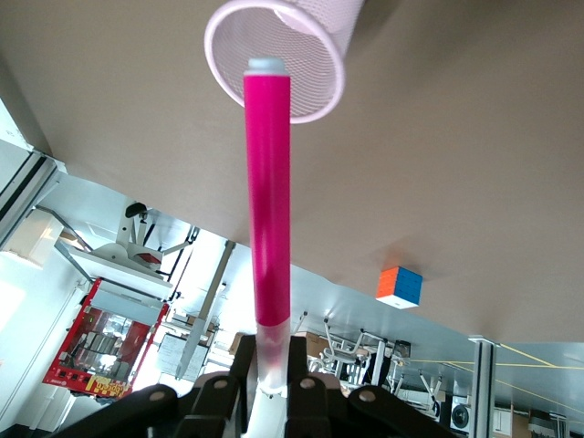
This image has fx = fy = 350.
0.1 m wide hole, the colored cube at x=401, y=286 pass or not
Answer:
yes
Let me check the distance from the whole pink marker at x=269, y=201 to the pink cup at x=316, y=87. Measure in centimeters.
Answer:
15.8 cm
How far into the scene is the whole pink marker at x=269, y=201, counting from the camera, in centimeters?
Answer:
11.8 cm
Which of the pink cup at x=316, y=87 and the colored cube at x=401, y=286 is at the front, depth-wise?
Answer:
the pink cup
